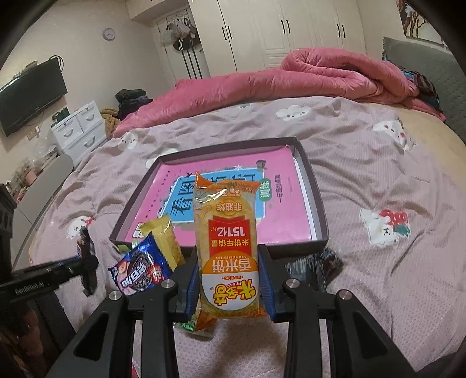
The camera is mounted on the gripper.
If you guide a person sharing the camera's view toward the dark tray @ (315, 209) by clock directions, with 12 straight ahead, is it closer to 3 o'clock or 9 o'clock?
3 o'clock

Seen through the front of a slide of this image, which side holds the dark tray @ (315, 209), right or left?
right

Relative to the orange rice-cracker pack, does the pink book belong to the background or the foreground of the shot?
the background

